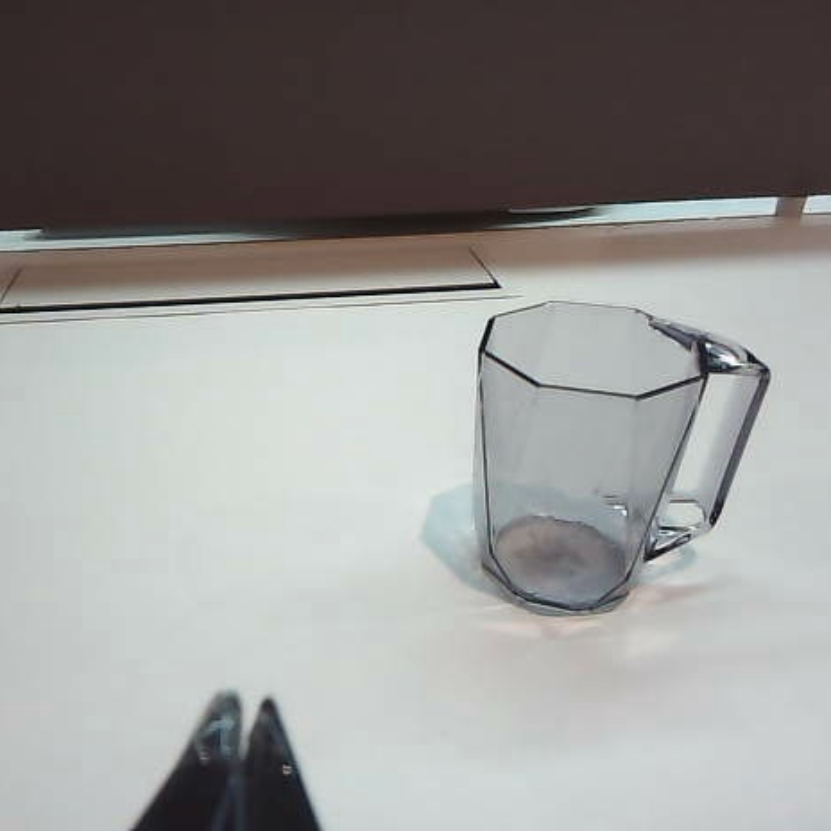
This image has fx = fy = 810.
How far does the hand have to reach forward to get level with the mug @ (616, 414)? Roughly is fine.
About 170 millimeters
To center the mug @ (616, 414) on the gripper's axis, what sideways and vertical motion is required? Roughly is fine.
Right 103 millimeters, down 55 millimeters
